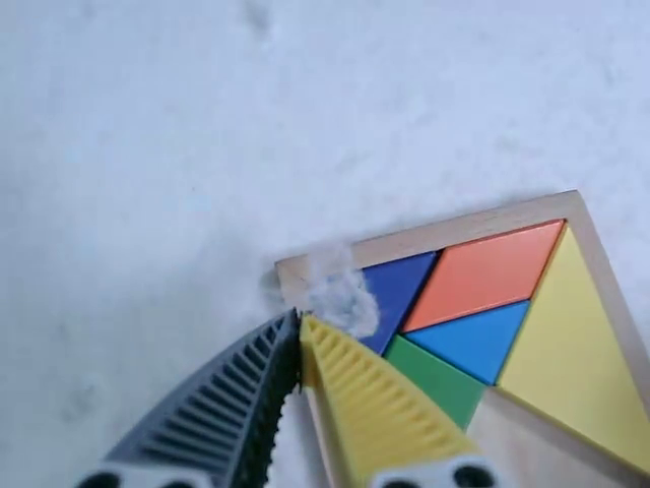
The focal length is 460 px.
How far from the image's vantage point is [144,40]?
0.164 metres

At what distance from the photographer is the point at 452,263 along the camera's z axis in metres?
0.155

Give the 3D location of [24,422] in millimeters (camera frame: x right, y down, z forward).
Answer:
(-89, 56, 141)

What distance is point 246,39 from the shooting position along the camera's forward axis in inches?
6.58

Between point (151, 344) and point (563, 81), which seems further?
point (563, 81)

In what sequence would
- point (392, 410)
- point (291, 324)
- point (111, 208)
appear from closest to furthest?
point (392, 410)
point (291, 324)
point (111, 208)

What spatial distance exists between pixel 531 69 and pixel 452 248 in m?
0.076

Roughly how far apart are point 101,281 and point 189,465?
0.087 meters

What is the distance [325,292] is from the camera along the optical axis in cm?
15.0

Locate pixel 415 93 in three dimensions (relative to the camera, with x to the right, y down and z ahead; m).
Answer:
(0.037, -0.053, 0.169)

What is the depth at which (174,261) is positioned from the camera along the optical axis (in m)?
0.152

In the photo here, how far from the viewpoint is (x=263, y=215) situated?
0.157m

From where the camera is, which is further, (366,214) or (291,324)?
(366,214)

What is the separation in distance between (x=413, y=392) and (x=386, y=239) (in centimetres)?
6.4

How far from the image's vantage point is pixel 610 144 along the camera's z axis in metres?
0.170

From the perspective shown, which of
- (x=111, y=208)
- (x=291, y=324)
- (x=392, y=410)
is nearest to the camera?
(x=392, y=410)

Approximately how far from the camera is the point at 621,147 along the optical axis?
170 mm

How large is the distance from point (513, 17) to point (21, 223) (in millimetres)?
190

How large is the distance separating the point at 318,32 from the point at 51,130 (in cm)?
9.9

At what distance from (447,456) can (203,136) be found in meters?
0.124

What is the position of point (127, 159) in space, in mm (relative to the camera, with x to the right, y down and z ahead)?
(-63, -27, 157)

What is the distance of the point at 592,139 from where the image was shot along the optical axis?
0.170 metres

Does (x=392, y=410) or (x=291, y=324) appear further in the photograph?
(x=291, y=324)
